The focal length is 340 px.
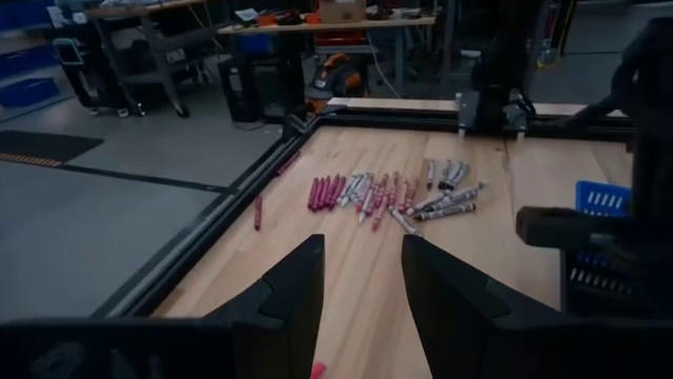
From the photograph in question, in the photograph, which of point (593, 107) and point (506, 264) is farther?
point (593, 107)

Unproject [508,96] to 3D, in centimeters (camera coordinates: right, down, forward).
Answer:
(31.6, -17.9, 63.0)

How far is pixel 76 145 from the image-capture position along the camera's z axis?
303.0cm

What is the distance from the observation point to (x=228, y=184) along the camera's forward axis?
2.227m

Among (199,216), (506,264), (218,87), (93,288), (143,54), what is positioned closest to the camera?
(506,264)

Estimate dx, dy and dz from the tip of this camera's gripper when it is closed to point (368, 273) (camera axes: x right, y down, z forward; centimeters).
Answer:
(2.6, 7.7, 29.6)

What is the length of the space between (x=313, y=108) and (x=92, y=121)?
2.745 metres

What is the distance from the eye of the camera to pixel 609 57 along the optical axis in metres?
3.574

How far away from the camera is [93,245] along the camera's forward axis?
183.5 centimetres

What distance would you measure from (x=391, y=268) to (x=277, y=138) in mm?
2481

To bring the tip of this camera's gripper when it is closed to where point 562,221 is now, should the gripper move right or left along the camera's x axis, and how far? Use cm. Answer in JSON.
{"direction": "right", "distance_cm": 12.4}

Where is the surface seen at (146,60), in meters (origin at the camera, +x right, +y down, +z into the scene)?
(-1.970, -1.355, 3.465)

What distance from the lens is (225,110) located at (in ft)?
11.275

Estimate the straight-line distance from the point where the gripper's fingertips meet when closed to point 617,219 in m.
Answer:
0.189

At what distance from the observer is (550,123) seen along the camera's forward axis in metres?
0.634

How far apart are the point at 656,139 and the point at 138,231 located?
7.111ft

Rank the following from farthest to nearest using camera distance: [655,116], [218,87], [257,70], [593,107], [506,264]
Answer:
1. [218,87]
2. [257,70]
3. [593,107]
4. [506,264]
5. [655,116]

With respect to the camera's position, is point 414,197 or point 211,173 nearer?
point 414,197

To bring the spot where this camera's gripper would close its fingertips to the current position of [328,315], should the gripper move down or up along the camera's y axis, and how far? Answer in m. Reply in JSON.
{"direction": "down", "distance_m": 0.111}

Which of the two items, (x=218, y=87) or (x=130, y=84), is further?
(x=218, y=87)

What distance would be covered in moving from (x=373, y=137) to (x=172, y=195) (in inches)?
73.33

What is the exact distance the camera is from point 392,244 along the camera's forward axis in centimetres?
44.2

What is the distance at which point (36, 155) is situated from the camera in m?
2.926

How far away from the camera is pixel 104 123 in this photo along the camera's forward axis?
3.447 meters

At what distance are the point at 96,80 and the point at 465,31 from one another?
3.626 metres

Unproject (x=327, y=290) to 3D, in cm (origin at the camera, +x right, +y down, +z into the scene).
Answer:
(-1.3, 11.1, 39.0)

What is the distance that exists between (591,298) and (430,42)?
365.7 cm
